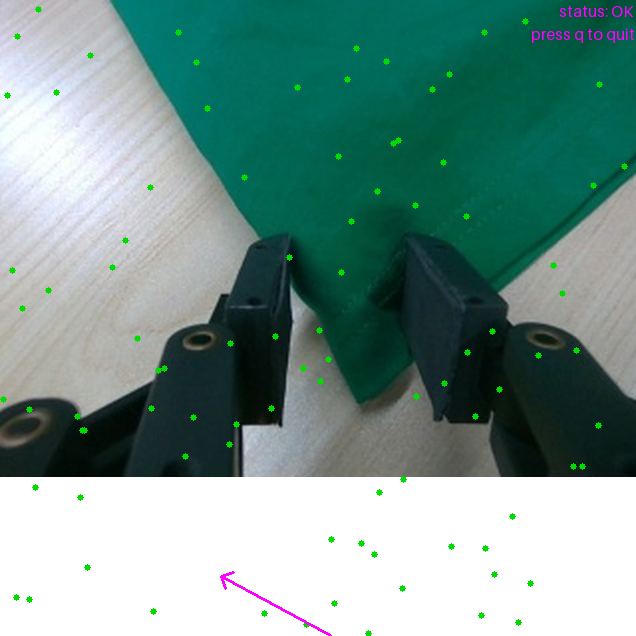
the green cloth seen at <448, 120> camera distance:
5in.
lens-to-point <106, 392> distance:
5in.
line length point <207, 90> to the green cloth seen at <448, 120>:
4in.
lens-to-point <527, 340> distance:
3in.
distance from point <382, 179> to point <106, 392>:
4in.
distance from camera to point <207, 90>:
6in.
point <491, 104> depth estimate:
5in.
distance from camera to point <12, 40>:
8in.
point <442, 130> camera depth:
5in.
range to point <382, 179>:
5in.
